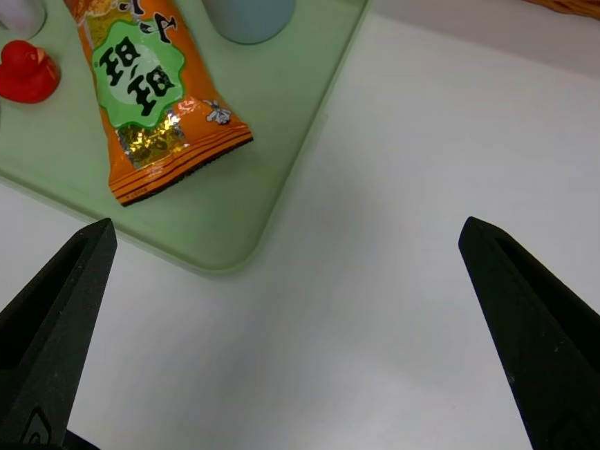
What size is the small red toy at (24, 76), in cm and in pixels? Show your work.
Actual size: about 4.6 cm
Opposite edges: (13, 100), (39, 48)
Apparent size = sqrt((39 - 13)^2 + (100 - 48)^2) = 58 px
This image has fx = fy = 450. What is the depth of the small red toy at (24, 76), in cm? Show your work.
Depth = focal length * actual size / apparent size = 450 * 4.6 / 58 = 35.7 cm
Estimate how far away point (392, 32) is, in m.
0.327
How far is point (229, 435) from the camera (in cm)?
30.2
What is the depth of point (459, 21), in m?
0.321
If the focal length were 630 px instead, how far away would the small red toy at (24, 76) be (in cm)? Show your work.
Depth = focal length * actual size / apparent size = 630 * 4.6 / 58 = 50.0 cm
